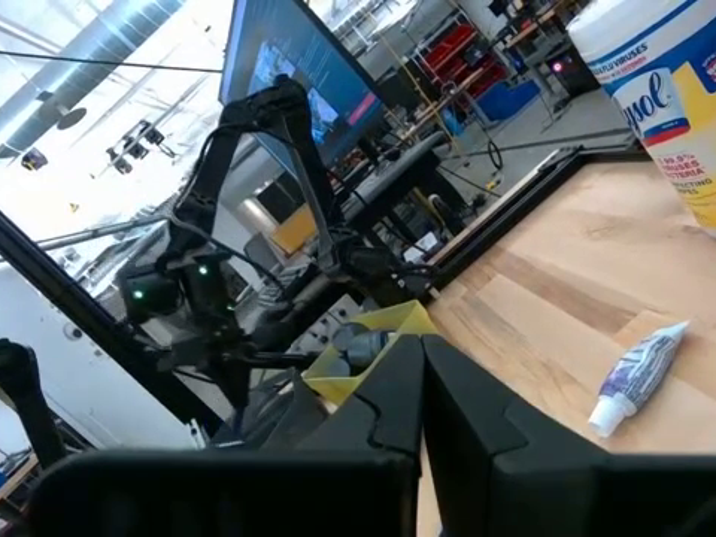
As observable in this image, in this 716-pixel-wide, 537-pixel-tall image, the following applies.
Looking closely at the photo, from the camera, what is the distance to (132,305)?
2.011 feet

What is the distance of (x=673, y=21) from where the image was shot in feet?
0.980

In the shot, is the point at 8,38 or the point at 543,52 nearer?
the point at 8,38

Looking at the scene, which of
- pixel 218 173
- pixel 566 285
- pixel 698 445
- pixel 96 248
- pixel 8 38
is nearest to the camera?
pixel 698 445

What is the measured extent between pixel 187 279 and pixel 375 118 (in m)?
0.646

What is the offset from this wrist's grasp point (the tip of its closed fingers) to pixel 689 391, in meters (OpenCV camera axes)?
(0.196, 0.059, 0.187)

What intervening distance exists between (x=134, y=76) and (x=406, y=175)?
3.908m

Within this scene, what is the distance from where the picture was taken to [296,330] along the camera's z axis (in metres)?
1.163

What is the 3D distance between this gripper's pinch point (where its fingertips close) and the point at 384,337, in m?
0.501

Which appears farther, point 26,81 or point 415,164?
point 26,81

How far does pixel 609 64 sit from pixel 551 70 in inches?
226.98

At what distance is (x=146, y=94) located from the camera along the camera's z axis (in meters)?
4.440

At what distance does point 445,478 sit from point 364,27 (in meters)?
5.510

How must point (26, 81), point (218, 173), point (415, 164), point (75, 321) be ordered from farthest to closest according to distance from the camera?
point (26, 81), point (415, 164), point (75, 321), point (218, 173)

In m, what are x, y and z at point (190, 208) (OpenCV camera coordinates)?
(-0.225, -0.081, 0.656)

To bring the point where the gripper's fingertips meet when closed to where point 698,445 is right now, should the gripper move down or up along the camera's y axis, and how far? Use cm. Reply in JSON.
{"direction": "down", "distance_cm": 8.1}

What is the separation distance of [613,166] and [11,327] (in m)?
4.183

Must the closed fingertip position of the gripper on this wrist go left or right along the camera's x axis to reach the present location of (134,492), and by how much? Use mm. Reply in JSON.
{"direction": "left", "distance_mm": 30}

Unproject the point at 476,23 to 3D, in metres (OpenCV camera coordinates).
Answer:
(1.309, -2.702, 5.271)

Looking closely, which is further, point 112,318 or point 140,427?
point 140,427

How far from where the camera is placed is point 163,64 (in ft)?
14.205

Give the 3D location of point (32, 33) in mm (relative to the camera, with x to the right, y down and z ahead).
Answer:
(-2166, -1563, 3269)

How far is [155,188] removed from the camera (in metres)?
4.510

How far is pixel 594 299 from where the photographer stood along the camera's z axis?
1.480ft

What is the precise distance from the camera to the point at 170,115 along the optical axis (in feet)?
14.861

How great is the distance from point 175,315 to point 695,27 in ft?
2.007

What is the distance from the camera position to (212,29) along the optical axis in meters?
4.354
